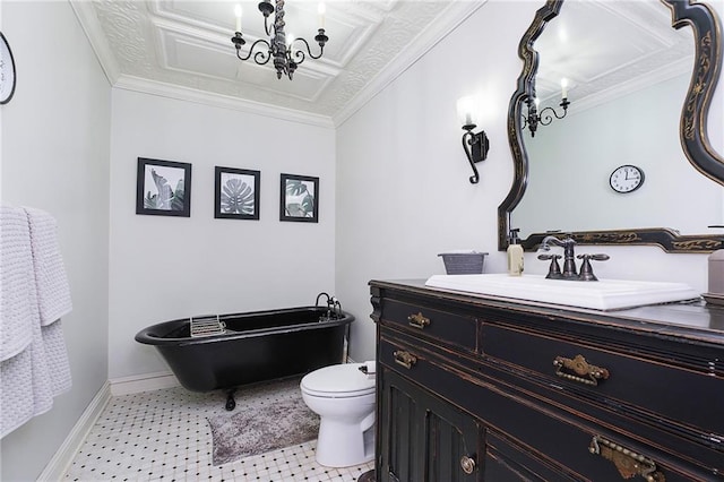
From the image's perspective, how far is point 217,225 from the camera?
3139 millimetres

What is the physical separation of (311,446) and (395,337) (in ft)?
3.53

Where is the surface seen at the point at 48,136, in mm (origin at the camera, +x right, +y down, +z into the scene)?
(-1517, -506, 1630)

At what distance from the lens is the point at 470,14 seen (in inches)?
73.2

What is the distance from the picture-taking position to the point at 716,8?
100 cm

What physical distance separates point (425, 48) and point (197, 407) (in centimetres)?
300

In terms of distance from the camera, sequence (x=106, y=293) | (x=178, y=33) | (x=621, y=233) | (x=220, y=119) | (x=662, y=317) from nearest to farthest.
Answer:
(x=662, y=317), (x=621, y=233), (x=178, y=33), (x=106, y=293), (x=220, y=119)

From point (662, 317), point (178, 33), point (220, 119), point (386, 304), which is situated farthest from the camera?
point (220, 119)

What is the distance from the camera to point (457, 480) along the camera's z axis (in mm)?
1074

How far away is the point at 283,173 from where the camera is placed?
342 centimetres

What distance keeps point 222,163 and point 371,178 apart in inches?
56.2

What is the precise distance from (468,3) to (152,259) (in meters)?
2.98

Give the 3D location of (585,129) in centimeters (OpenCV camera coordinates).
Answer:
(87, -44, 132)

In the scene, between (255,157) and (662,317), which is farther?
(255,157)

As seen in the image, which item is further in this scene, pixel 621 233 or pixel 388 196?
pixel 388 196

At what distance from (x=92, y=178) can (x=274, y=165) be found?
1486 mm

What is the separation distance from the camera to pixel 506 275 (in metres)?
1.40

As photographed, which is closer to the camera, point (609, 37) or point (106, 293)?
point (609, 37)

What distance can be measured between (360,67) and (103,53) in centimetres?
183

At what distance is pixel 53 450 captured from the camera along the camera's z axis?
1.67 m

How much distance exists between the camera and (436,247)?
2.13 meters

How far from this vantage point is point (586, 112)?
1.32 meters

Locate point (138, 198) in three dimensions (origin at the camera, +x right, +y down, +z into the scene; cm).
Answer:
(-189, -36, 285)
